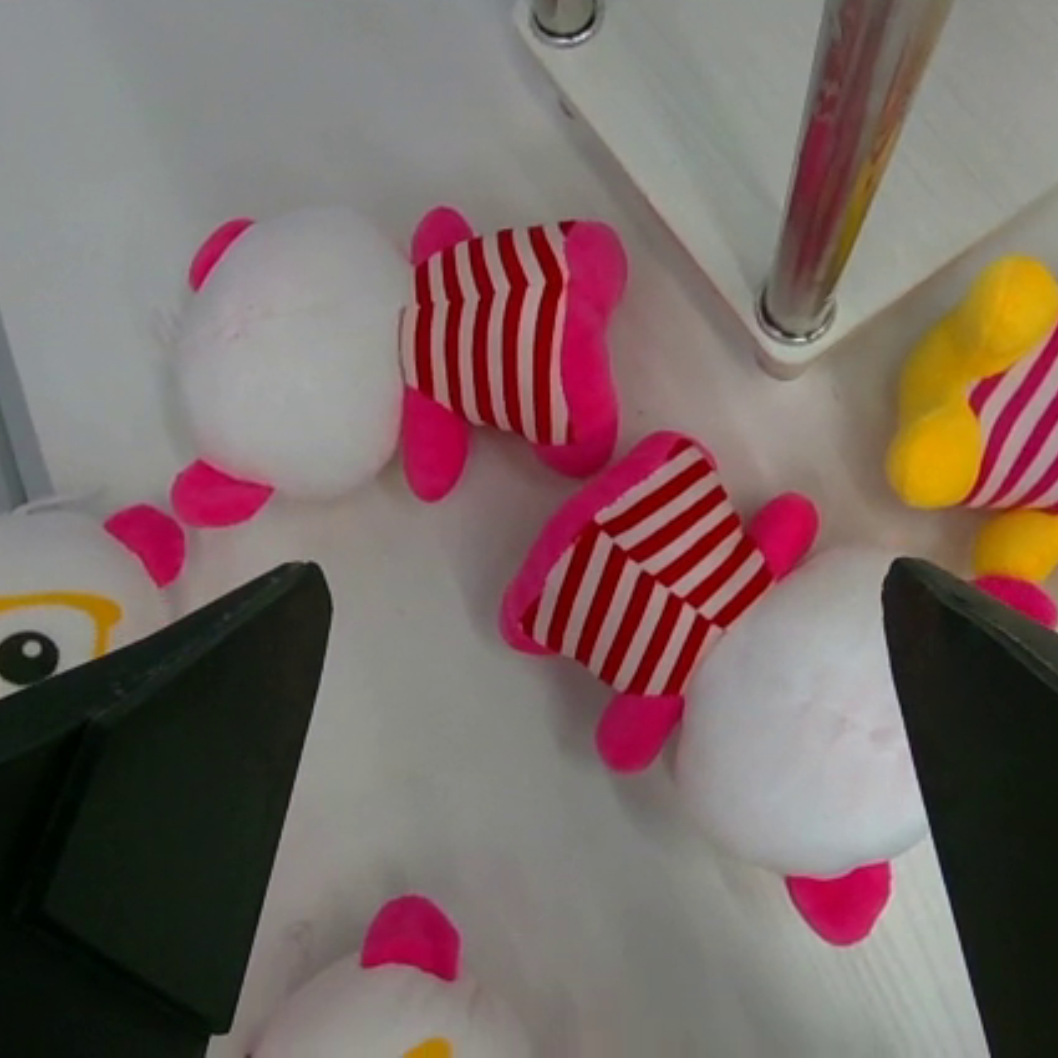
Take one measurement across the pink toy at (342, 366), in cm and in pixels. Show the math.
Physical size ≈ 17.2 cm
Opposite edges: (178, 370), (608, 361)
Size in the image = √((608 - 178)² + (370 - 361)²) = 430 px
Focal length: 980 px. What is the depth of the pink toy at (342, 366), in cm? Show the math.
Depth = focal length × physical size / size in the image = 980 × 17.2 / 430 = 39.2 cm
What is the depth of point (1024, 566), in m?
0.365
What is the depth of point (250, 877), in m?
0.118
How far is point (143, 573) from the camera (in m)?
0.400
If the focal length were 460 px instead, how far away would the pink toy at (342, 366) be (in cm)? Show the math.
Depth = focal length × physical size / size in the image = 460 × 17.2 / 430 = 18.4 cm
